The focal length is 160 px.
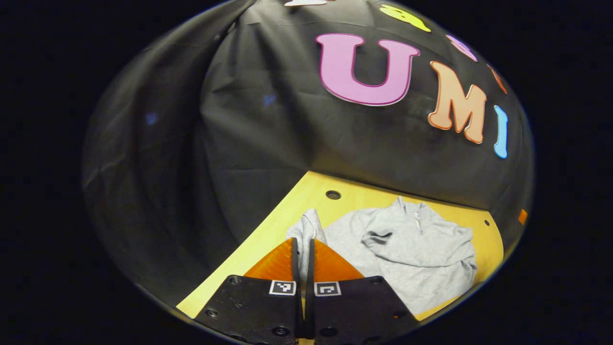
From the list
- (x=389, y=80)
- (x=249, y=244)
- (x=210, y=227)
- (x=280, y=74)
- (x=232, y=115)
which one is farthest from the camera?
(x=210, y=227)

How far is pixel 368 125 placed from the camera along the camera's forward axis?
45.2 cm

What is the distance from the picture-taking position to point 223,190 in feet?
2.089

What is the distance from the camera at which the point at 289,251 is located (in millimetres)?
109

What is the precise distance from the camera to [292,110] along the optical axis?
1.591 feet

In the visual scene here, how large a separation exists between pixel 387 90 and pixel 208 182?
792 millimetres

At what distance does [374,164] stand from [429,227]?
0.322 metres

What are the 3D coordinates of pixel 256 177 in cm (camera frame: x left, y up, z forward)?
(20.7, -1.1, 61.6)

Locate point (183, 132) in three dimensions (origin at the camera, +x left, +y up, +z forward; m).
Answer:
(0.420, 0.167, 0.383)

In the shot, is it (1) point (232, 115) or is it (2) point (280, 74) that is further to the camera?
(1) point (232, 115)

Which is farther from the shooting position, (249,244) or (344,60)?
(344,60)

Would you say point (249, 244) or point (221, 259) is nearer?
point (249, 244)

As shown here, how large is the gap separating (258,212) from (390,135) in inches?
26.67

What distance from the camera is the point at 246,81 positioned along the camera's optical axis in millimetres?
429

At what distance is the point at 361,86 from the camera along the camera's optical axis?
1.252 ft

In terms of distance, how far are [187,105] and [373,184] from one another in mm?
775

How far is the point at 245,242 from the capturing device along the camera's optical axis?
0.292m

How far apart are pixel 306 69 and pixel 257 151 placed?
38.8cm

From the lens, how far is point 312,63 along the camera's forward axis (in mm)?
379

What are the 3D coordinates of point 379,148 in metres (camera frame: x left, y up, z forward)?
(-0.257, 0.105, 0.487)

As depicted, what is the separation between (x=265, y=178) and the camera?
0.622 meters

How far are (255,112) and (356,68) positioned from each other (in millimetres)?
389

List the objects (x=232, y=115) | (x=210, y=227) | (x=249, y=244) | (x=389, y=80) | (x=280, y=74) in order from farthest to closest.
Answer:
(x=210, y=227)
(x=232, y=115)
(x=280, y=74)
(x=389, y=80)
(x=249, y=244)
